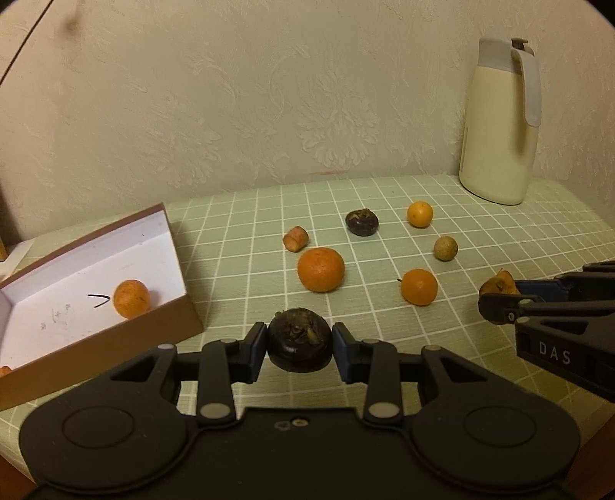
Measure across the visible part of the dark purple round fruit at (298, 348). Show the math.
Actual size ≈ 3.4 cm
Opposite edges: (297, 308), (300, 373)
Size in pixels = sqrt((300 - 297)^2 + (373 - 308)^2) = 65 px
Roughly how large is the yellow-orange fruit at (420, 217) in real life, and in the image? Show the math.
Actual size ≈ 3.4 cm
Opposite edges: (420, 200), (420, 228)
Size in pixels = 228 - 200 = 28 px
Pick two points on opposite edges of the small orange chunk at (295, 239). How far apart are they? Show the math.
Actual size ≈ 3.0 cm
Opposite edges: (286, 249), (305, 230)
Size in pixels = sqrt((305 - 286)^2 + (249 - 230)^2) = 27 px
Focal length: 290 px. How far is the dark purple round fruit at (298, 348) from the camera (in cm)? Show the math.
Depth = focal length * actual size / size in pixels = 290 * 3.4 / 65 = 15.2 cm
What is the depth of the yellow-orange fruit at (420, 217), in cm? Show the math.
Depth = focal length * actual size / size in pixels = 290 * 3.4 / 28 = 35.2 cm
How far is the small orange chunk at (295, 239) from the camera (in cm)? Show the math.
Depth = focal length * actual size / size in pixels = 290 * 3.0 / 27 = 32.2 cm
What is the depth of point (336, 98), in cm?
40.2
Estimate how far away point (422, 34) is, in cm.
32.9
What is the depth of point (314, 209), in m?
0.393
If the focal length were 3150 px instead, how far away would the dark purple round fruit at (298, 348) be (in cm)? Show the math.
Depth = focal length * actual size / size in pixels = 3150 * 3.4 / 65 = 164.8 cm
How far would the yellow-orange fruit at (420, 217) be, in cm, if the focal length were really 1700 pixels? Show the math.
Depth = focal length * actual size / size in pixels = 1700 * 3.4 / 28 = 206.4 cm
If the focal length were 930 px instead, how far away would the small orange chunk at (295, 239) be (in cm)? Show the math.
Depth = focal length * actual size / size in pixels = 930 * 3.0 / 27 = 103.3 cm
